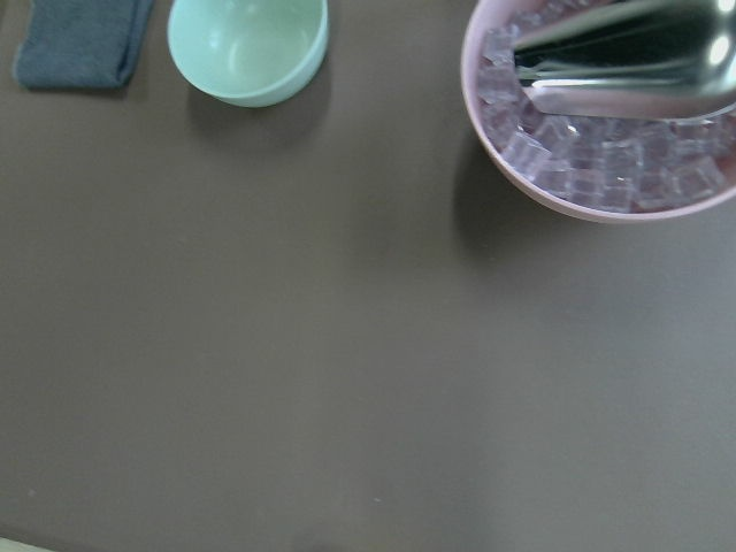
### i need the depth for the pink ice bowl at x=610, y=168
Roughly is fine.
~14 inches

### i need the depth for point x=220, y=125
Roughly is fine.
~19 inches

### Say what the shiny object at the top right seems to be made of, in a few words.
Polished metal

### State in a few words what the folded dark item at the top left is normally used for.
Wiping or drying things

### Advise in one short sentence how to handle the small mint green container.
Grip it gently by the rim or sides and keep it upright.

